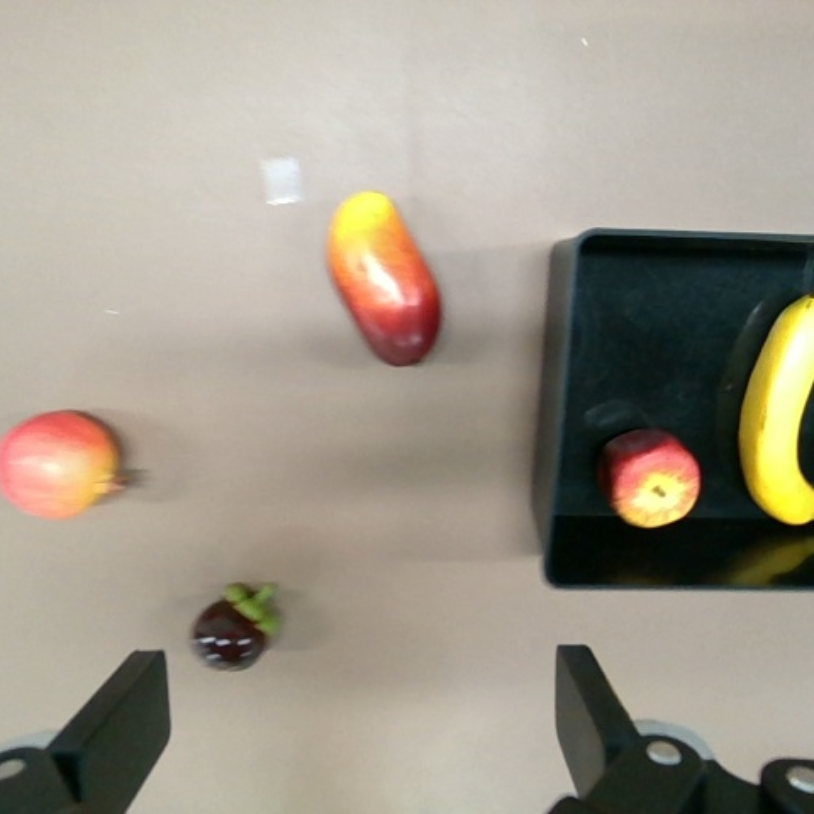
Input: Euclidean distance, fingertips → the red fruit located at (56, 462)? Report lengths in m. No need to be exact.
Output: 0.38 metres
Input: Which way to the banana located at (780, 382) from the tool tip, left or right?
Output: right
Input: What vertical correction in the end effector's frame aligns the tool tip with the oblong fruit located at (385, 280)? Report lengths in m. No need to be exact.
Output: up by 0.13 metres
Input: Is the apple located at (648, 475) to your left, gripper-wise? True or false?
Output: false
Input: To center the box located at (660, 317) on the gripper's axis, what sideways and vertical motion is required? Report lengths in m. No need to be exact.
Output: right by 0.20 metres; up by 0.11 metres
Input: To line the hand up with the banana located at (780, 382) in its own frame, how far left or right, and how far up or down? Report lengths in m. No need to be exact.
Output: right by 0.29 metres; up by 0.06 metres
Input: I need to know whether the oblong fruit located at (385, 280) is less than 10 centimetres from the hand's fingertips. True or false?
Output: false
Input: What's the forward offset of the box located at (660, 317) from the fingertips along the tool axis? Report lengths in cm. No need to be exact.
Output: 35 centimetres
